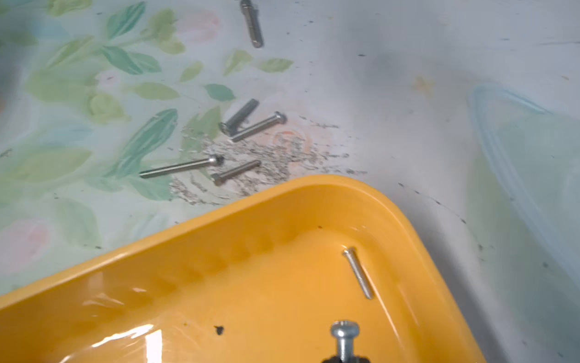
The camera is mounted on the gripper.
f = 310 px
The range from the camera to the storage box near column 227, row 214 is 17.1 centimetres.
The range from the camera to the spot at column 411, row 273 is 16.8 centimetres.
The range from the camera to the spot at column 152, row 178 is 25.1 centimetres.
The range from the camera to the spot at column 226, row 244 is 19.1 centimetres.
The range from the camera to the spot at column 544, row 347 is 17.7 centimetres.
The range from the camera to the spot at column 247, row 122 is 26.7 centimetres.
